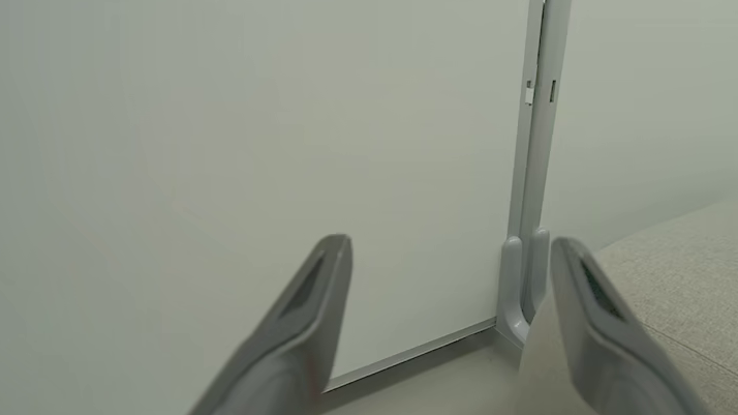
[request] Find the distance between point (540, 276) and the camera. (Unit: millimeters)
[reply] 890mm, roughly.
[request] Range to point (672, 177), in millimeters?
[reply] Approximately 1007mm.
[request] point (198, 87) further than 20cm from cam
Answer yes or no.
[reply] yes
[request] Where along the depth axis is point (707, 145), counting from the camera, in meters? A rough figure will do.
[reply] Somewhere near 1.03m.
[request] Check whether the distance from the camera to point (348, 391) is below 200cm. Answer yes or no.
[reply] yes
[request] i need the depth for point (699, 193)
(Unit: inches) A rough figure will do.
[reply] 43in from the camera.
